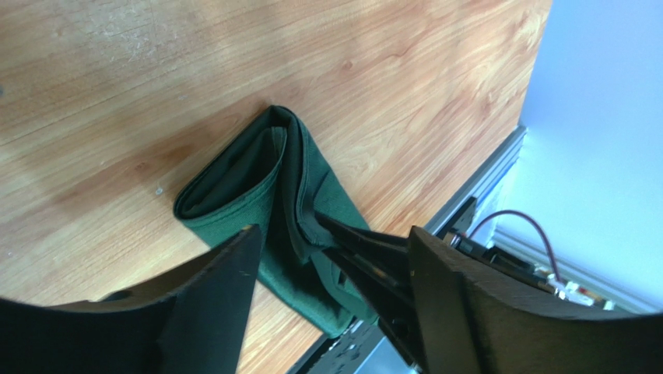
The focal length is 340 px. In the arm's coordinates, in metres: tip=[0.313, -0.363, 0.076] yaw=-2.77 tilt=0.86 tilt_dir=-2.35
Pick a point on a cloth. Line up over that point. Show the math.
Cloth: at (268, 183)
Going straight down, the gripper lands at: (267, 189)
Error right in the picture ≈ 0.001 m
Error up in the picture ≈ 0.003 m
Picture right, in the arm's axes = (cos(yaw), sin(yaw)) = (cos(-2.77), sin(-2.77)) = (-0.932, -0.363)
Picture up, in the arm's axes = (-sin(yaw), cos(yaw)) = (0.363, -0.932)
Move = error right · picture right + error up · picture up = 0.001 · (-0.932, -0.363) + 0.003 · (0.363, -0.932) = (0.000, -0.003) m
Goal = tip + move = (0.313, -0.363) + (0.000, -0.003) = (0.313, -0.366) m
Length of the move = √(0.000² + (-0.003)²) = 0.003 m
Lined up before moving (within 0.02 m)? 0.003 < 0.02, so yes
